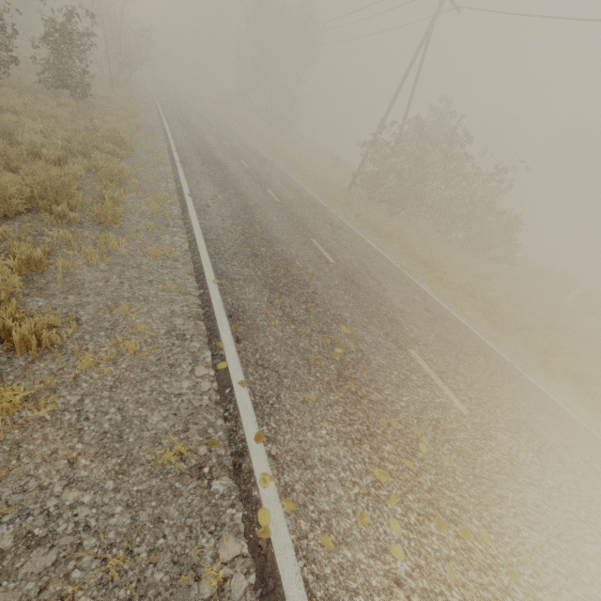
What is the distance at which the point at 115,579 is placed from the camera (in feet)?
7.20

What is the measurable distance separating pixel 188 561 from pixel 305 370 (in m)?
2.51

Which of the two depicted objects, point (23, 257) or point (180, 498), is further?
point (23, 257)

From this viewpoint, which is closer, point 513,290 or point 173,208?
point 173,208

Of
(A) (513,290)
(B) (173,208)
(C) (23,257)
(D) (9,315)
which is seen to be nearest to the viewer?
(D) (9,315)

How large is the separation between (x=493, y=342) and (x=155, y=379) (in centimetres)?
900

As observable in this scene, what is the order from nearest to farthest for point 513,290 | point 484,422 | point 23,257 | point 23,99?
point 23,257 → point 484,422 → point 23,99 → point 513,290

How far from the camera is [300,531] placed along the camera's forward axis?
2.74 meters

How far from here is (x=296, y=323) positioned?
539 cm

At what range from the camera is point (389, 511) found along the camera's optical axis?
10.3ft

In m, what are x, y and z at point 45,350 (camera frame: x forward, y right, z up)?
(3.47, -2.94, -0.58)

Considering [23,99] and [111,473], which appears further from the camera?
[23,99]

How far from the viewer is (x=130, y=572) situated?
2254 millimetres

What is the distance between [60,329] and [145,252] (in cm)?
246

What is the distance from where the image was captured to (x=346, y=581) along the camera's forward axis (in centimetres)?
254

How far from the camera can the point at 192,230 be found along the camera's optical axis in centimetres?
726

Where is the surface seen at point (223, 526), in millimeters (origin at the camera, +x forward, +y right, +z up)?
(2678, -682, -2012)

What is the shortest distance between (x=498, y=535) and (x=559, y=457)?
8.45 ft

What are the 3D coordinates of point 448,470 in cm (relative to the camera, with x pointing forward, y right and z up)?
(383, 188, -216)

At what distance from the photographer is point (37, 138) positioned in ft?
24.4

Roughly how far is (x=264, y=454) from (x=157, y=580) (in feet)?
4.17
